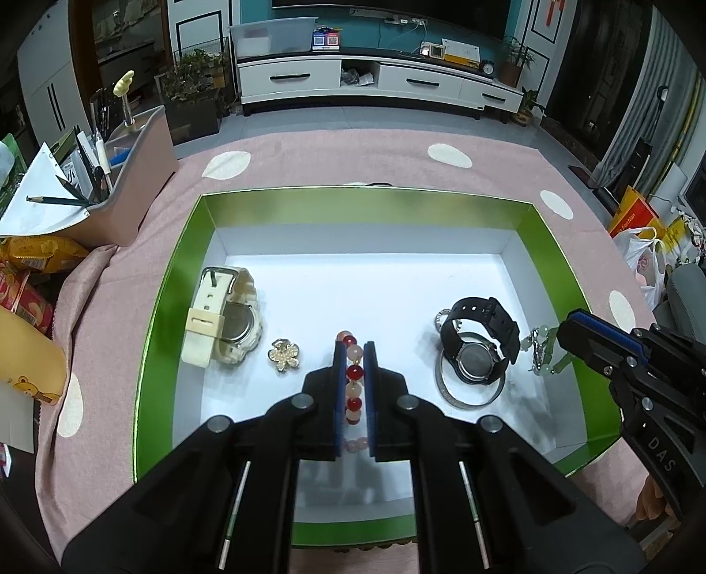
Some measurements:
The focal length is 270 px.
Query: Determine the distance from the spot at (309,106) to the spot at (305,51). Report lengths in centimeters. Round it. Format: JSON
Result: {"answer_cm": 38}
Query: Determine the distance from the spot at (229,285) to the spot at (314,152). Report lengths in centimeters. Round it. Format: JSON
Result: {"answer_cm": 26}
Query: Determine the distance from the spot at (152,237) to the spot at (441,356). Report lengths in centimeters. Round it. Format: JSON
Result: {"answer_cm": 31}
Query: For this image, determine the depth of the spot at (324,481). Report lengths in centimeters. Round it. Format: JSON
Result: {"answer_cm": 14}
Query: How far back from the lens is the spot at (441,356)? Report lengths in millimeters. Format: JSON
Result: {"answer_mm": 184}
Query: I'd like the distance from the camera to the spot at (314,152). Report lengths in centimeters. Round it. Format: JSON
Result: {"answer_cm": 34}
